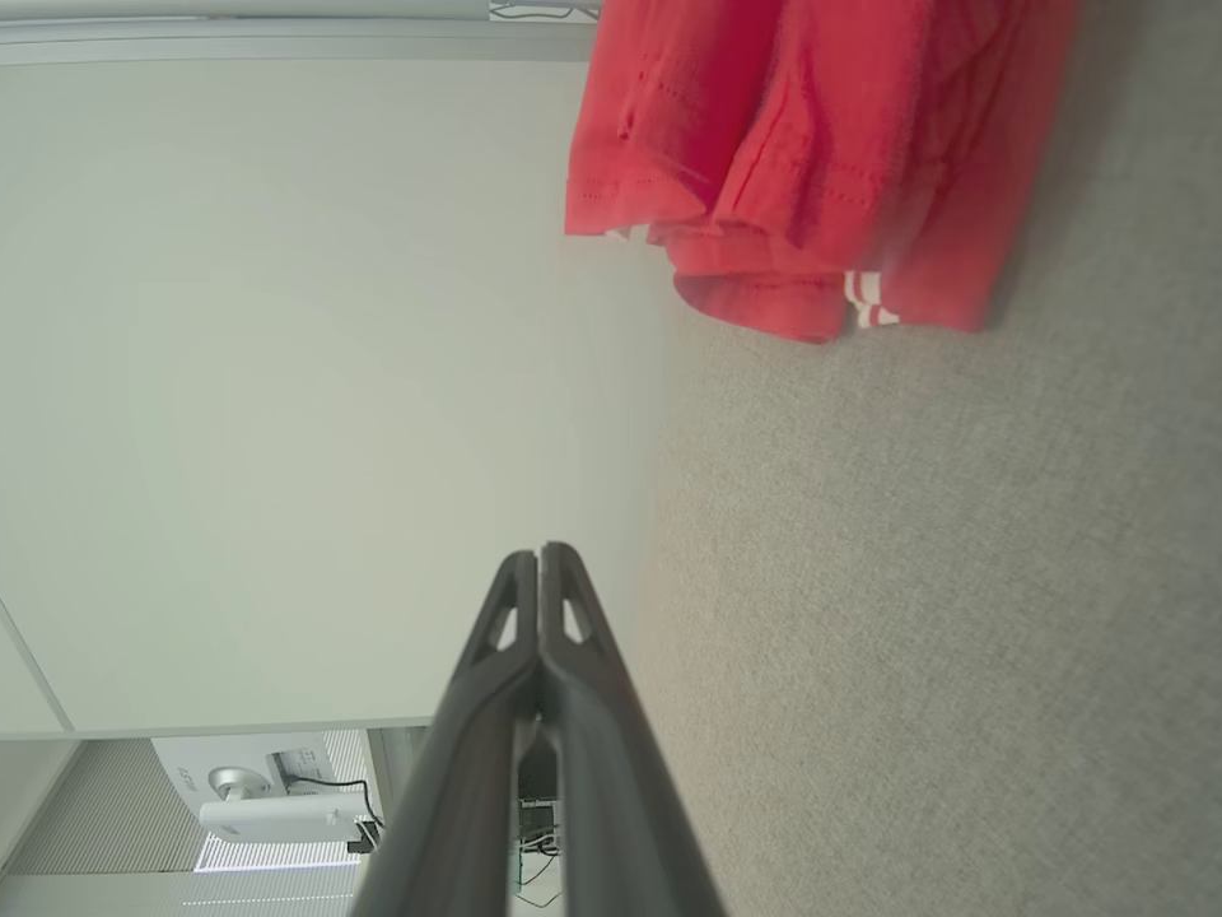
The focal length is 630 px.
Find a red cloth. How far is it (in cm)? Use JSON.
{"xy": [810, 131], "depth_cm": 14.0}
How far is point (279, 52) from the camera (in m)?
0.668
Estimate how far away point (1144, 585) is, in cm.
12.1
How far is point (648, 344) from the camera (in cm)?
79.4
